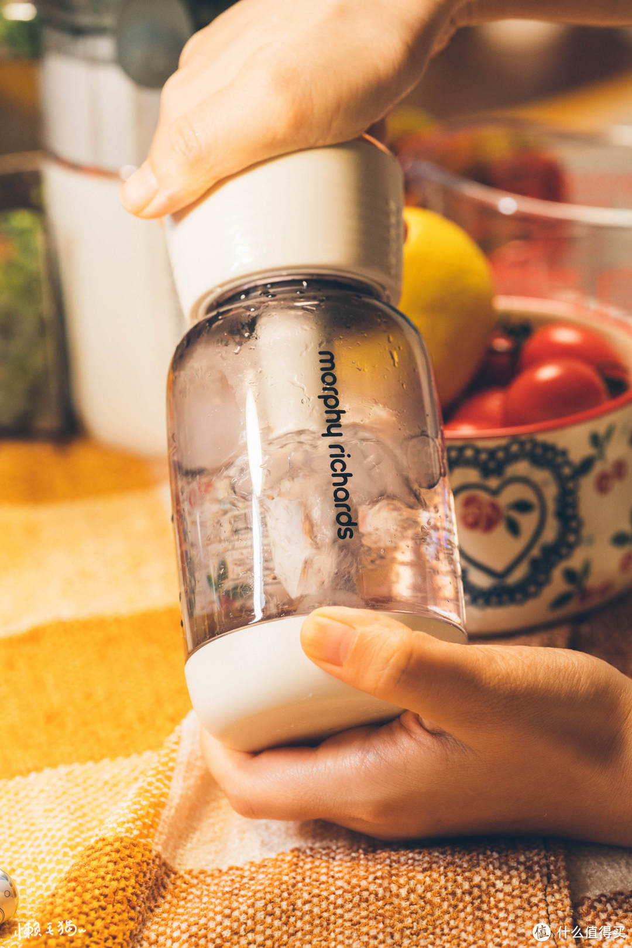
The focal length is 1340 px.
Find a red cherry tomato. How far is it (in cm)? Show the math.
Position in the image: (553, 392)
Endpoints: (505, 404), (603, 379)
Apparent span = sqrt((603 - 505)^2 + (404 - 379)^2) = 101 px
Real span ≈ 3.5 cm
Depth = focal length * real span / apparent span = 1340 * 3.5 / 101 = 46.4 cm
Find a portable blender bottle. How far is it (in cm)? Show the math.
Position in the image: (301, 441)
Endpoints: (295, 739), (305, 151)
Apparent span = sqrt((305 - 295)^2 + (739 - 151)^2) = 588 px
Real span ≈ 16.2 cm
Depth = focal length * real span / apparent span = 1340 * 16.2 / 588 = 36.9 cm
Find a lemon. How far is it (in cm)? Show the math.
Position in the image: (446, 297)
Endpoints: (431, 211), (460, 393)
Apparent span = sqrt((460 - 431)^2 + (393 - 211)^2) = 184 px
Real span ≈ 6.7 cm
Depth = focal length * real span / apparent span = 1340 * 6.7 / 184 = 48.8 cm
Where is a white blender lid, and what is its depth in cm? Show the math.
Position in the image: (295, 223)
Endpoints: (169, 253), (402, 196)
Apparent span = sqrt((402 - 169)^2 + (253 - 196)^2) = 240 px
Real span ≈ 6.6 cm
Depth = focal length * real span / apparent span = 1340 * 6.6 / 240 = 36.9 cm
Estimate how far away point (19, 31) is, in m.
0.642
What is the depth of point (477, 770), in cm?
36.5
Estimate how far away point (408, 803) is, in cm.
36.9
